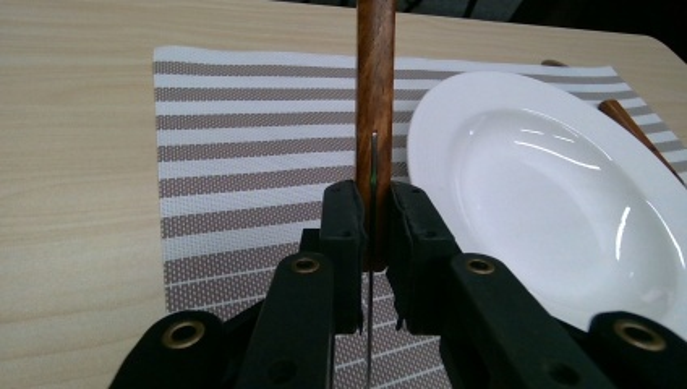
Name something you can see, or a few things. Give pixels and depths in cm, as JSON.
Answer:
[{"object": "placemat", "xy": [243, 138], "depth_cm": 21.0}, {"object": "plate", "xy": [559, 187], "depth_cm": 24.7}, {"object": "knife", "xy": [375, 98], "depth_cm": 10.0}]

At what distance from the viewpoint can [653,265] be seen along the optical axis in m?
0.214

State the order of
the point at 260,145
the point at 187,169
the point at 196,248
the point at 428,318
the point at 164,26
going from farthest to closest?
the point at 164,26 → the point at 260,145 → the point at 187,169 → the point at 196,248 → the point at 428,318

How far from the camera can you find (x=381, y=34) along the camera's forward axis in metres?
0.098

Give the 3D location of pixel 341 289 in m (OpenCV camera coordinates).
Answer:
(-0.001, 0.021, 0.078)

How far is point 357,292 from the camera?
7.8 cm

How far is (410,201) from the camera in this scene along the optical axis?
0.094 m

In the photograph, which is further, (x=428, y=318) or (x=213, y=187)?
(x=213, y=187)

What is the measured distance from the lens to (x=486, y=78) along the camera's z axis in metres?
0.247

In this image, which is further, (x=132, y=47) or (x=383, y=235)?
(x=132, y=47)

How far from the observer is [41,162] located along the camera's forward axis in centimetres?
17.3

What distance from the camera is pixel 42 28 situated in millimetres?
217

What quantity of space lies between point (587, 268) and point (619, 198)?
65 millimetres

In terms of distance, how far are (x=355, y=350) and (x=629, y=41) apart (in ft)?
1.725

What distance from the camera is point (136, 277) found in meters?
0.156

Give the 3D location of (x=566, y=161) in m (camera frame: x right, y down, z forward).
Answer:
(0.162, -0.024, 0.255)

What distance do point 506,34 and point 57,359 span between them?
0.433 meters

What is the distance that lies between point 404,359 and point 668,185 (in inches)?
8.79
